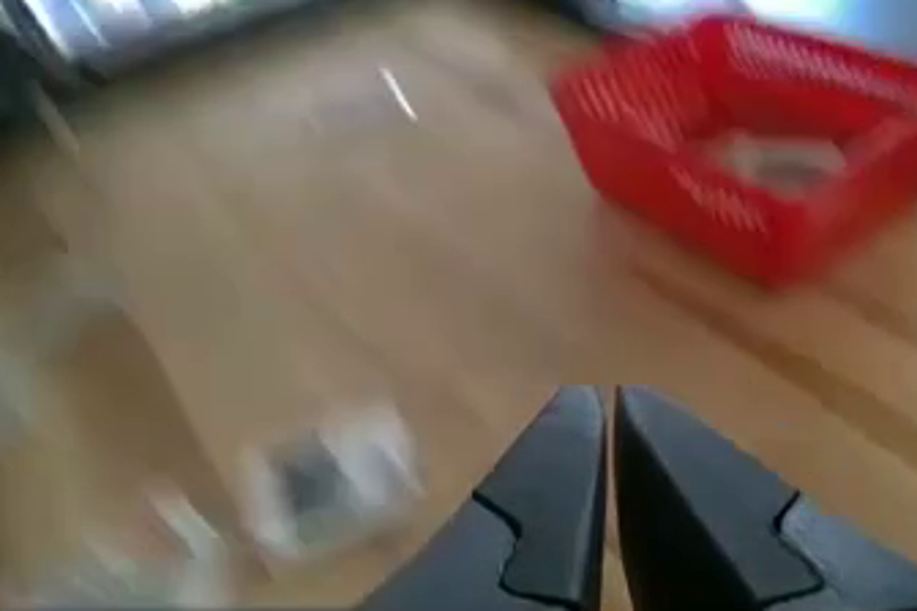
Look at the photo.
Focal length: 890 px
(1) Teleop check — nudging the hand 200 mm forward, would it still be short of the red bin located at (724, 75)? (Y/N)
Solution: Y
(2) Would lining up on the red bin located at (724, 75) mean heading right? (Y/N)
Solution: Y
